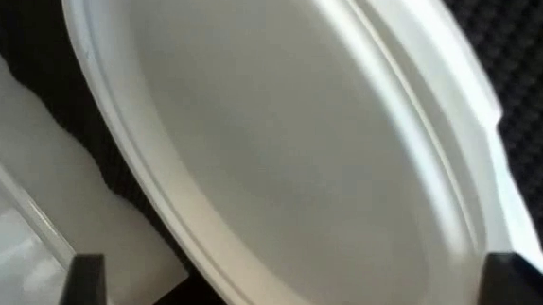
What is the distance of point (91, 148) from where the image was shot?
0.445m

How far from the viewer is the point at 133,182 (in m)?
0.418

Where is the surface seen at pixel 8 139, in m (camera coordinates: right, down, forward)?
(-0.181, -0.010, 0.459)

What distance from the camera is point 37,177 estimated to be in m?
0.449

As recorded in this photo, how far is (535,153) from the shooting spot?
7.31 inches

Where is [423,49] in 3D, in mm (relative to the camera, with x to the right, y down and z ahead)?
(34, -24, 170)

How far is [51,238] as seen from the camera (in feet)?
1.411

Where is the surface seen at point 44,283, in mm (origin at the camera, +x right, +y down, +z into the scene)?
(-141, 82, 415)

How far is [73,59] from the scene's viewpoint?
390 millimetres

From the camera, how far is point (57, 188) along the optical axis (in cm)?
44.8

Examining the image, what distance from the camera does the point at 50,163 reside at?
1.498 ft

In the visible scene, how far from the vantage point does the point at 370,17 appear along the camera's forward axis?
0.571ft
